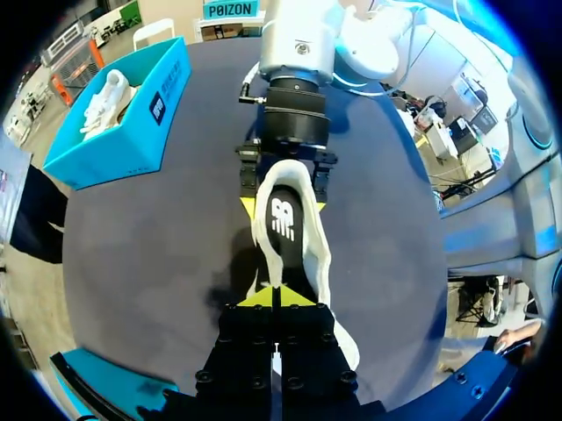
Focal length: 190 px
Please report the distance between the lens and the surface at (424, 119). That's 149.5 cm.
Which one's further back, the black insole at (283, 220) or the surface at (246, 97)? The black insole at (283, 220) is further away.
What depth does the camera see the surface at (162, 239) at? Somewhere near 26.4 cm.
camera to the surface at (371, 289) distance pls The camera is 28.2 cm from the surface at (371, 289).
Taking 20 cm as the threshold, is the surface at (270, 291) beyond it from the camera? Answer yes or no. No
